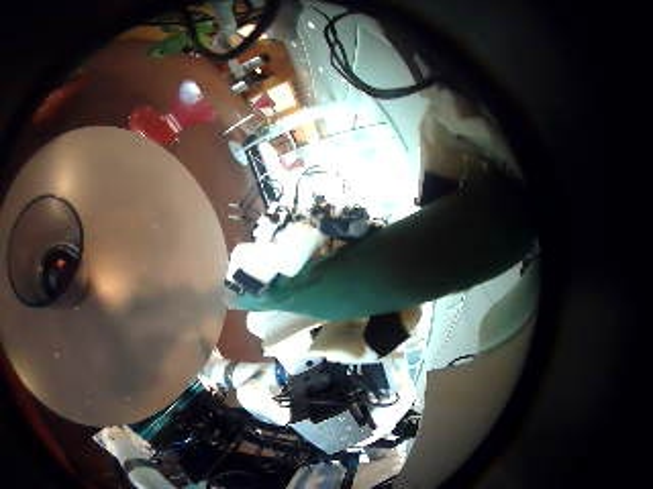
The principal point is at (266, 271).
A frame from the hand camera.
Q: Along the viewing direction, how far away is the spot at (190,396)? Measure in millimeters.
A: around 419 millimeters
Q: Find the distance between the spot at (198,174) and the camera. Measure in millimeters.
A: around 1639 millimeters
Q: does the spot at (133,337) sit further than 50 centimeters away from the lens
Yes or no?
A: no
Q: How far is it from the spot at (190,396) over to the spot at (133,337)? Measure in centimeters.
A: around 33.1 centimeters
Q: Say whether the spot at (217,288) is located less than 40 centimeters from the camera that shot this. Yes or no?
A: no
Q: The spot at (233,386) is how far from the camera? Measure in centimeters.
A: around 41.3 centimeters
